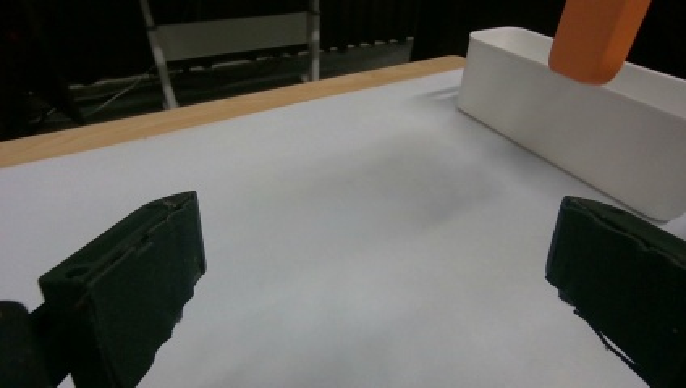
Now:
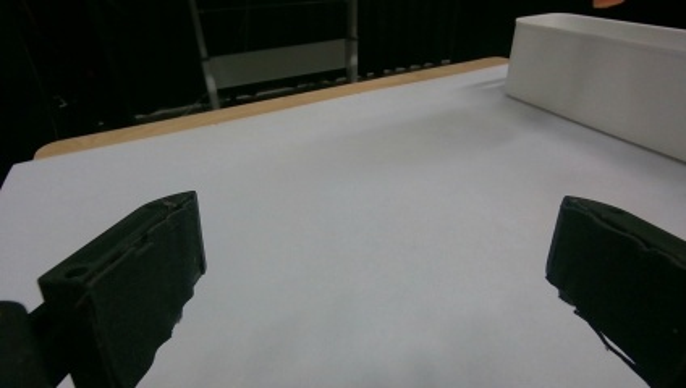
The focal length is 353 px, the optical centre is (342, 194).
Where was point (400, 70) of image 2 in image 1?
[364, 46]
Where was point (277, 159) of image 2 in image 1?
[213, 187]
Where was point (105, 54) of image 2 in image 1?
[29, 17]
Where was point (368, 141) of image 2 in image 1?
[312, 165]
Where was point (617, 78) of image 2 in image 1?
[560, 109]
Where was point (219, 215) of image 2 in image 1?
hidden
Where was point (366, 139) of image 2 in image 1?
[311, 163]
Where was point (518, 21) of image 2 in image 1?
[472, 36]
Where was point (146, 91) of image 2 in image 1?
[85, 58]
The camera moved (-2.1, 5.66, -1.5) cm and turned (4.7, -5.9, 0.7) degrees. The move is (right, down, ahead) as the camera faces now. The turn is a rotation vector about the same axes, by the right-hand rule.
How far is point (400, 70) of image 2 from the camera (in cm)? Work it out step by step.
Same point in image 1: (364, 46)
Lens distortion: small
Without the rotation = (364, 46) rotated by (-4.7, 5.9, -0.7) degrees = (398, 77)
Disparity in y = 77 - 70 = 7 px, too small to triangulate
Depth ~ 260.2 cm
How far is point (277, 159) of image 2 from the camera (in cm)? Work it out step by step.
Same point in image 1: (213, 187)
Lens distortion: small
Without the rotation = (213, 187) rotated by (-4.7, 5.9, -0.7) degrees = (253, 217)
Disparity in y = 217 - 159 = 58 px
Pixels from centre = 217 - 194 = 23 px
Depth = (focal length * move down - pixels from centre * move ahead) / disparity = (353 * 5.66 - 23 * (-1.5)) / 58 = (1997.98 - (-34.5)) / 58 = 2032.48 / 58 = 35.0 cm
